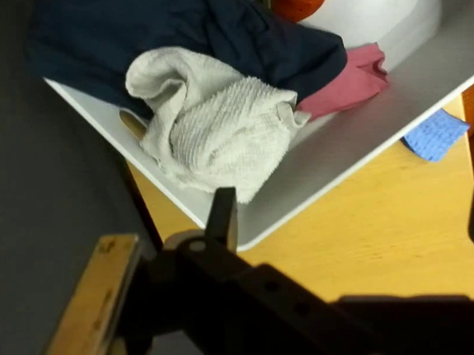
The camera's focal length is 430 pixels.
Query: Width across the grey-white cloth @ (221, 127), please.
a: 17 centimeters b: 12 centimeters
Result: a
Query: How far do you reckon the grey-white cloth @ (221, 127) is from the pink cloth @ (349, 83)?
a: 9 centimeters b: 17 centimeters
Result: b
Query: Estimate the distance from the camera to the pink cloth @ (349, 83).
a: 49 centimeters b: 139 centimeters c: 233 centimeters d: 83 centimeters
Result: a
